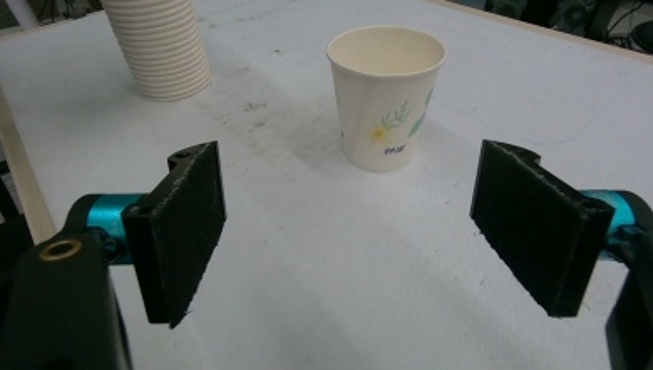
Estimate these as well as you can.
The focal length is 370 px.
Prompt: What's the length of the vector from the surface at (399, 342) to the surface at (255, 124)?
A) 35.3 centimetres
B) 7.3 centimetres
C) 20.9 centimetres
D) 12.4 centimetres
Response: C

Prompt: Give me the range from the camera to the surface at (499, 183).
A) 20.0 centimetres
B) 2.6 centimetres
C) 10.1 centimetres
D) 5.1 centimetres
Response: C

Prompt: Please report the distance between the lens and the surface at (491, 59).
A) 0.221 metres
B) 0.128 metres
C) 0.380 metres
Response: C

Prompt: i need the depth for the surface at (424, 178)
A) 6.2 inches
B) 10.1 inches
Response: B

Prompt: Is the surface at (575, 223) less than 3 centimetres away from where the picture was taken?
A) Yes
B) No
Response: B

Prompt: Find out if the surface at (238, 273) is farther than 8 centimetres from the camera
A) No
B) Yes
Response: B

